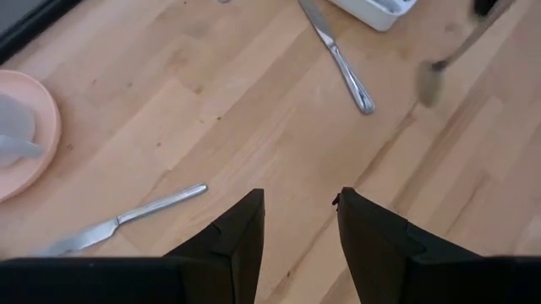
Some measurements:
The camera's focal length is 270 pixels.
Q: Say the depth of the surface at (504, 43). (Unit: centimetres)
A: Estimated at 39.4 centimetres.
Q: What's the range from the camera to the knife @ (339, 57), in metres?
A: The camera is 0.387 metres from the knife @ (339, 57).
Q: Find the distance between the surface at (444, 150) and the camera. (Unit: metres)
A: Roughly 0.351 metres from the viewpoint.
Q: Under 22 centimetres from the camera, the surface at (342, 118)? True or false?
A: false
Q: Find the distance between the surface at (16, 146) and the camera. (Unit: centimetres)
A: It's about 30.2 centimetres away.
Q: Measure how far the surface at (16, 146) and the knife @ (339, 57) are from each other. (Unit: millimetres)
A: Just about 410 millimetres.
